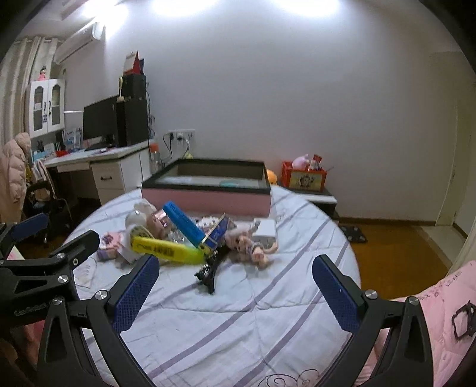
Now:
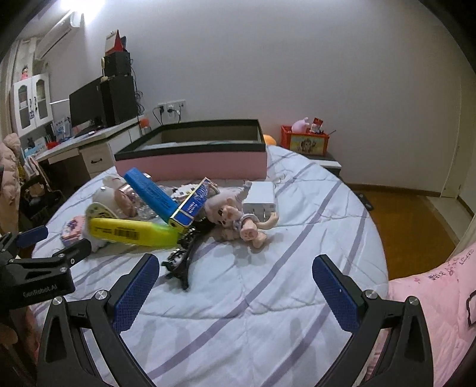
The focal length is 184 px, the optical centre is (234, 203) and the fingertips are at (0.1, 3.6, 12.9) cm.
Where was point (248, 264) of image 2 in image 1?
[256, 277]
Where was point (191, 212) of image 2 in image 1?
[216, 240]
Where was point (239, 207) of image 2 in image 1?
[250, 238]
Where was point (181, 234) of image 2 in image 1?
[208, 254]
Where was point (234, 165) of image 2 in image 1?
[244, 204]
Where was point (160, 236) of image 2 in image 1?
[191, 255]
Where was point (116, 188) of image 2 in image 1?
[148, 213]
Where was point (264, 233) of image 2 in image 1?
[267, 257]
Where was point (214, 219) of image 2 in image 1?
[231, 246]
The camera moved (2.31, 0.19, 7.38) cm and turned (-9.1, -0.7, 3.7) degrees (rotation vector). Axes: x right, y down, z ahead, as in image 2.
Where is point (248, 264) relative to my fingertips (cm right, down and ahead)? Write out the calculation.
In image 1: (256, 277)
Lens distortion: too large to triangulate
Estimated depth: about 16.1 cm
Right of the camera: about 1.3 cm
Down from the camera: about 5.5 cm
From the fingertips = (right, down, depth) - fingertips = (1.3, 5.5, 16.1) - (0.1, 3.6, 12.9) = (1.2, 1.9, 3.2) cm
Between the fingers? no
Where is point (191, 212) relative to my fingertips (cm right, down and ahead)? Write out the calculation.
In image 1: (216, 240)
Lens distortion: small
With the camera's turn undone = (216, 240) rotated by (9.1, 0.7, -3.7) degrees = (220, 211)
Shift in x = 220 - 191 = 29 px
Pixels from centre = 220 - 234 = -14 px
Depth = (focal length * move right - pixels from centre * move ahead) / shift = (184 * 2.31 - (-14) * 7.38) / 29 = (425.04 - (-103.32)) / 29 = 528.36 / 29 = 18.2 cm
Right of the camera = (x - centre x) * depth / focal length = (191 - 234) * 18.2 / 184 = -4.3 cm
Down from the camera = (y - centre y) * depth / focal length = (212 - 203) * 18.2 / 184 = 0.9 cm
From the fingertips = (right, down, depth) - fingertips = (-4.3, 0.9, 18.2) - (0.1, 3.6, 12.9) = (-4.4, -2.7, 5.3) cm
Between the fingers? no
